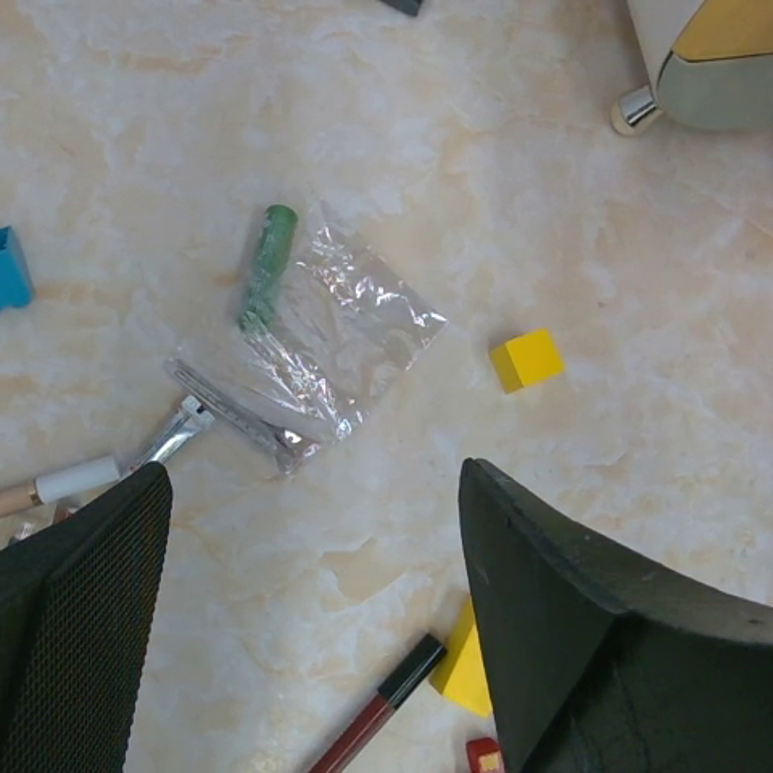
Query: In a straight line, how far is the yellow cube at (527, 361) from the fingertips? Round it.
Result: About 24 centimeters straight-line.
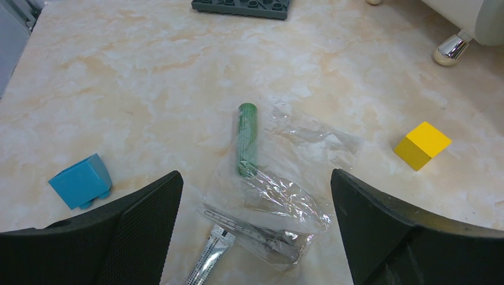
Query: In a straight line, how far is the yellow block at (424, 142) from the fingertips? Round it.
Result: About 14 centimeters straight-line.
